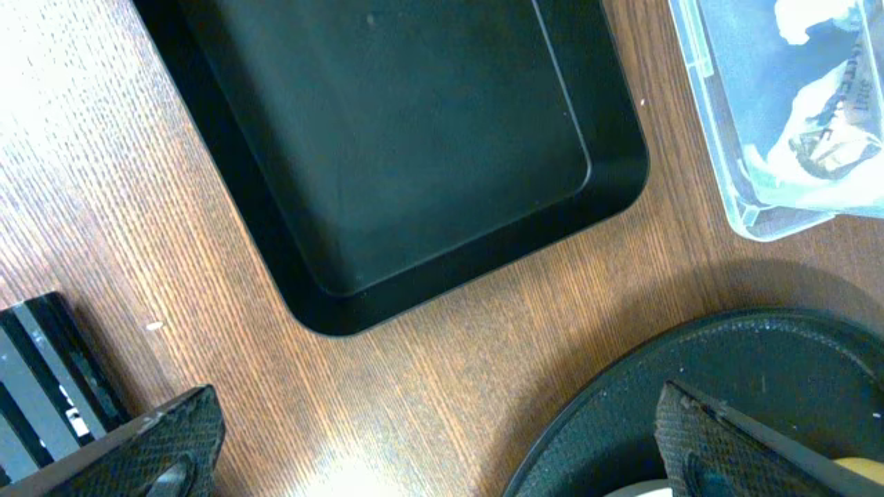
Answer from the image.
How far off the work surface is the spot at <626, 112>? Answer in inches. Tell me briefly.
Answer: The spot at <626, 112> is 1.4 inches above the work surface.
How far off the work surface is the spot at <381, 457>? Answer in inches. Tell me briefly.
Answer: Measured up from the work surface, the spot at <381, 457> is at 0.0 inches.
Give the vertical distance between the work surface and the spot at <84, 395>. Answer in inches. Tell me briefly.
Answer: Relative to the work surface, the height of the spot at <84, 395> is 0.6 inches.
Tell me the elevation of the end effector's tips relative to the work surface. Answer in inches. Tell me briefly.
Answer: The tool tip's height over the work surface is 6.2 inches.
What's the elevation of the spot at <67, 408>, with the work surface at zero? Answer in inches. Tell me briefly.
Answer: Relative to the work surface, the height of the spot at <67, 408> is 0.7 inches.
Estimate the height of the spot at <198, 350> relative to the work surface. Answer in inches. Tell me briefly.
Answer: Relative to the work surface, the height of the spot at <198, 350> is 0.0 inches.
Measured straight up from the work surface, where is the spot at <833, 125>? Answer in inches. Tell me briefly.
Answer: The spot at <833, 125> is 1.8 inches above the work surface.
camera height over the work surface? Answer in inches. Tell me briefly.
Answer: The lens's height over the work surface is 9.6 inches.
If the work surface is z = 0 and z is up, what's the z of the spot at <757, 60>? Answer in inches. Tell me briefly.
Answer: Relative to the work surface, the height of the spot at <757, 60> is 0.8 inches.
